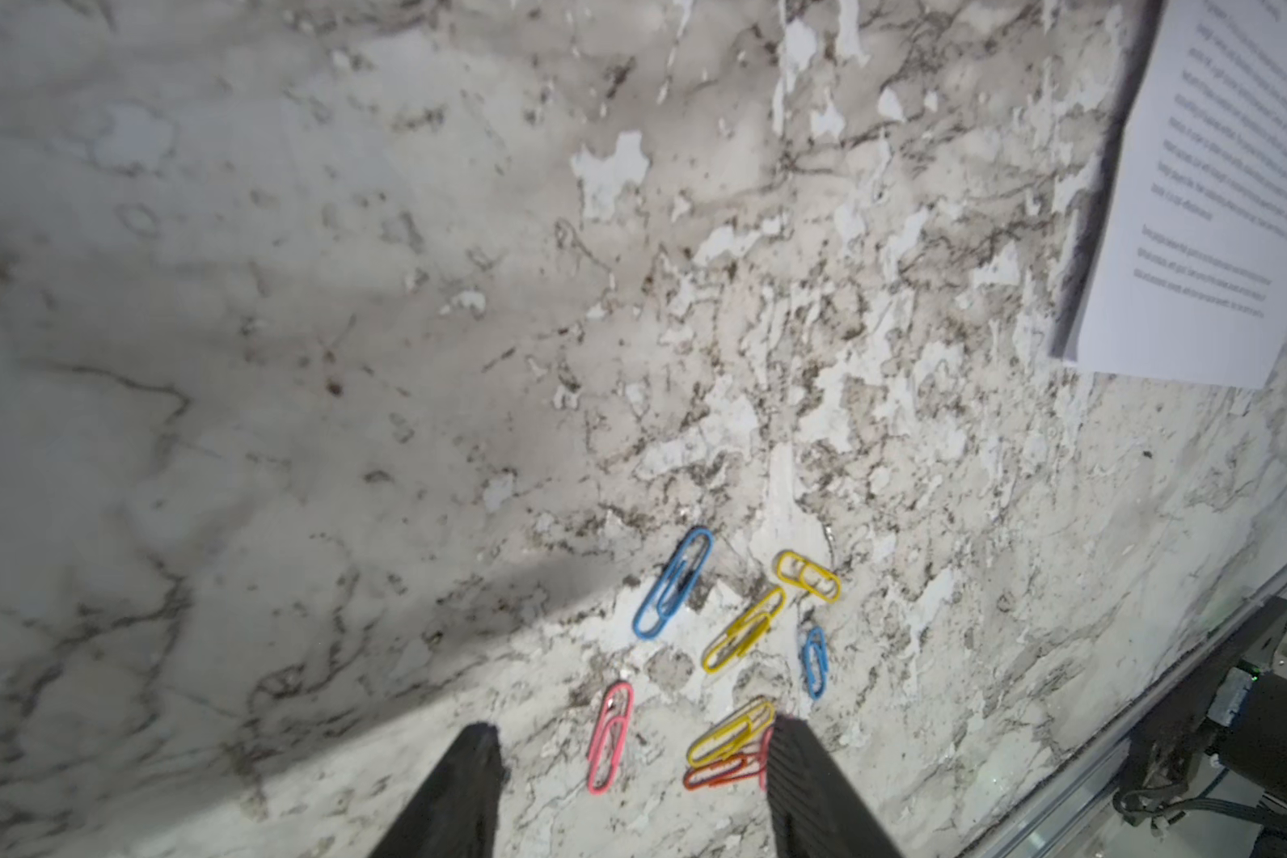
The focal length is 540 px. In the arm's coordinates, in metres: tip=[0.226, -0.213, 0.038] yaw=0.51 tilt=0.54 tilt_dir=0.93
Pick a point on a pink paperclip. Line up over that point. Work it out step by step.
Pink paperclip: pixel (612, 720)
Where the gripper would land: (566, 663)
Offset right in the picture ~ 0.011 m
Offset up in the picture ~ -0.018 m
Picture right, in the arm's axes = (cos(yaw), sin(yaw)) = (cos(0.51), sin(0.51)) = (0.873, 0.488)
Picture up, in the arm's axes = (-sin(yaw), cos(yaw)) = (-0.488, 0.873)
Move = offset right * picture right + offset up * picture up = 0.011 * (0.873, 0.488) + (-0.018) * (-0.488, 0.873) = (0.018, -0.010) m
New position = tip + move = (0.226, -0.213) + (0.018, -0.010) = (0.244, -0.223) m
Length of the move = sqrt(0.018**2 + (-0.010)**2) = 0.021 m
Lined up before moving (within 0.02 m)? 0.021 >= 0.02, so no
